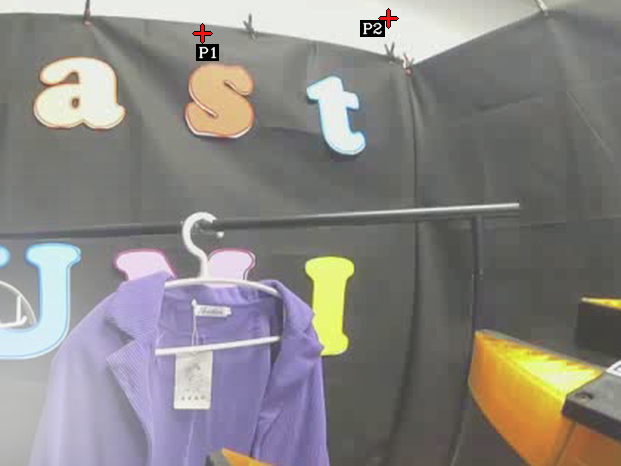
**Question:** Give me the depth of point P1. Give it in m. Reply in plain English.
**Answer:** It's roughly 1.28 m from the lens.

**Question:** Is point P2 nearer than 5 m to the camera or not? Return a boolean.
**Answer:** true

